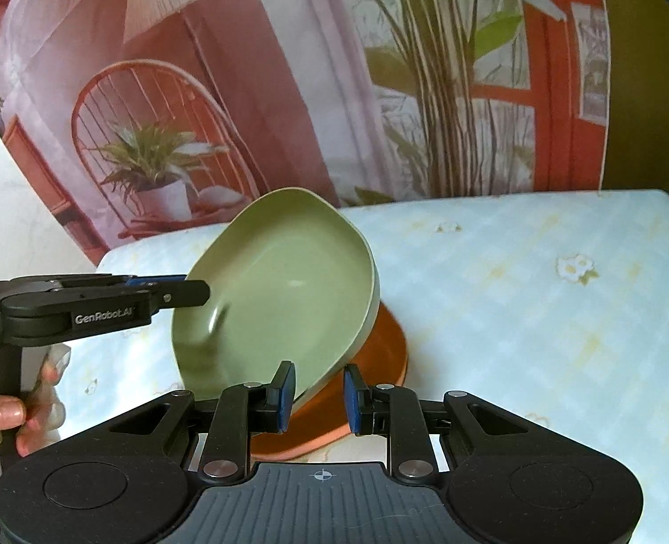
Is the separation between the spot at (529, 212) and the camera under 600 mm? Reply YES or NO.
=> YES
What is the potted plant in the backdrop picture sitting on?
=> The potted plant is on a round-backed chair.
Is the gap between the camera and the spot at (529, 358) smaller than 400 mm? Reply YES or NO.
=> YES
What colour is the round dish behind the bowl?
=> The round dish is orange.
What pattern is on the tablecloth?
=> Pale checks with flowers
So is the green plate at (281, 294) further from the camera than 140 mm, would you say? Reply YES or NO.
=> YES
